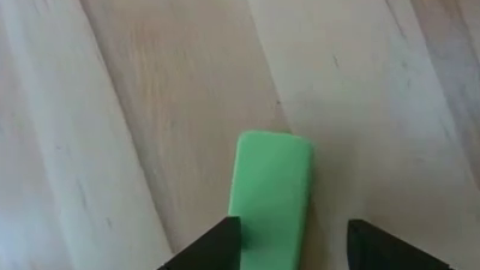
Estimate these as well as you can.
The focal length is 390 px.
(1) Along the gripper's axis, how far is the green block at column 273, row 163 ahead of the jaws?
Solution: 0.6 cm
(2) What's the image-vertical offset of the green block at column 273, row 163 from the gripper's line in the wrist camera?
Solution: Up: 1.9 cm
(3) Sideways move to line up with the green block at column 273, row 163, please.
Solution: Left: 0.6 cm
